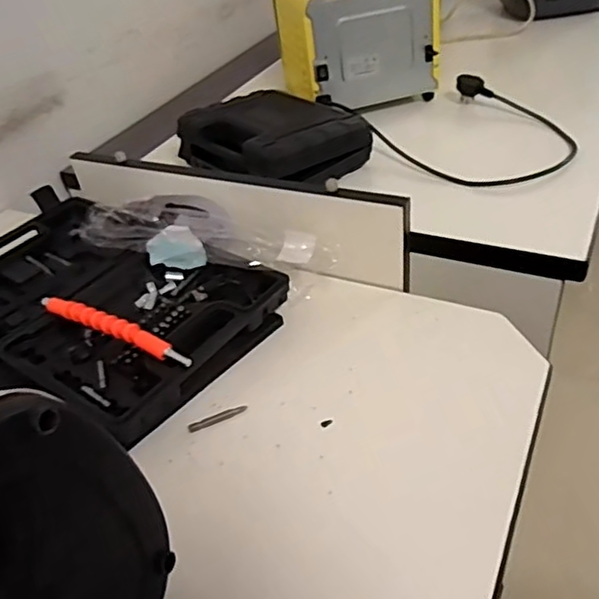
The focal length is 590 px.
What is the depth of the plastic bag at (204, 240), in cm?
58.7
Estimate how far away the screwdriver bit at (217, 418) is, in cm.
46.9
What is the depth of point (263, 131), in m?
0.711
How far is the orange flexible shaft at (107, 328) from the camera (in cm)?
50.2
